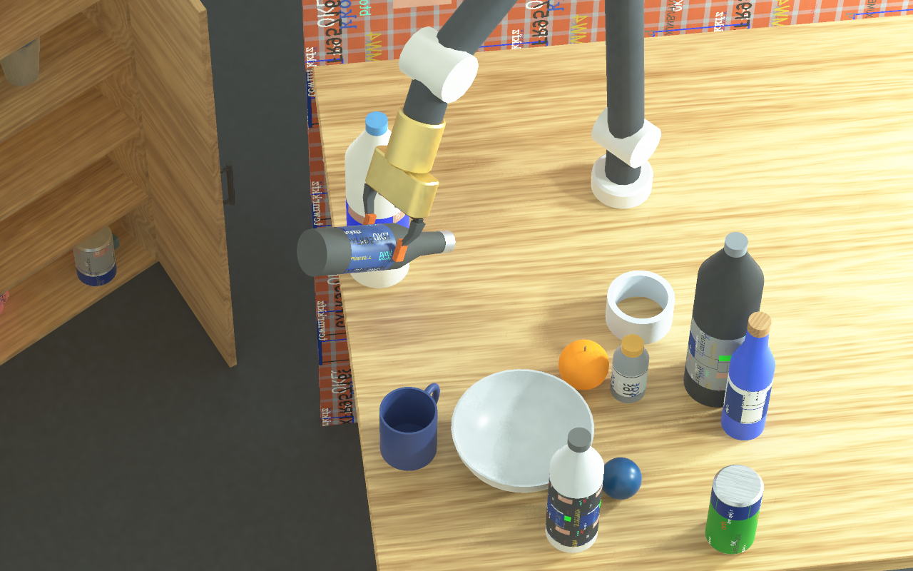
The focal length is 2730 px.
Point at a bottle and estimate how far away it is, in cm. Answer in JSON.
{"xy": [630, 370], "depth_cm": 368.8}
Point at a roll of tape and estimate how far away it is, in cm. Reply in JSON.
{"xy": [641, 288], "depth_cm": 384.6}
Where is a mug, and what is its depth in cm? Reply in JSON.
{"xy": [409, 427], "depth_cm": 371.3}
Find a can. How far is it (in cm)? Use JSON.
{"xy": [734, 509], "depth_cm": 351.0}
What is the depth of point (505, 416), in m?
3.717
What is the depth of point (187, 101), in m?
4.466
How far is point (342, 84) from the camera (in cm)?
409.9
